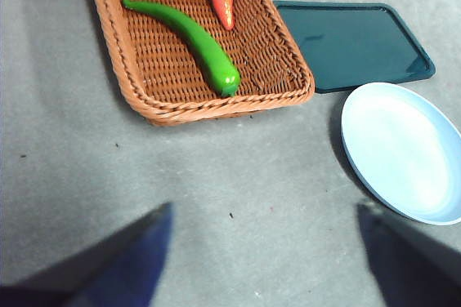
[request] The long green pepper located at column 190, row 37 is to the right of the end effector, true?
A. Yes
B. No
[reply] B
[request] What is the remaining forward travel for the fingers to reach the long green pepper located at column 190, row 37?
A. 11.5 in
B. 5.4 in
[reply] A
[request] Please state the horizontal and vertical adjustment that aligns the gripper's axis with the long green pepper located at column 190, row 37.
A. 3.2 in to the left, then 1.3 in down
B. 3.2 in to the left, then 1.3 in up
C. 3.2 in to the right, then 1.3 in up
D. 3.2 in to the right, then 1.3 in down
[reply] B
